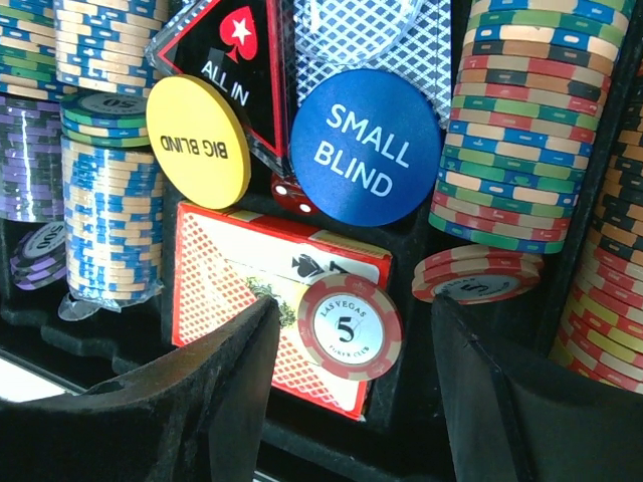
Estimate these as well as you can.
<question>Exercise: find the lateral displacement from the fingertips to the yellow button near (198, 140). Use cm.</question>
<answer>left: 5.5 cm</answer>
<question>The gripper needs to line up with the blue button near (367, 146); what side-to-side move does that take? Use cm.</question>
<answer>right: 0.3 cm</answer>
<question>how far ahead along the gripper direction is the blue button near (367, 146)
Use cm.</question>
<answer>2.9 cm</answer>
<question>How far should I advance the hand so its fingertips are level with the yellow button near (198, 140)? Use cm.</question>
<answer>4.4 cm</answer>
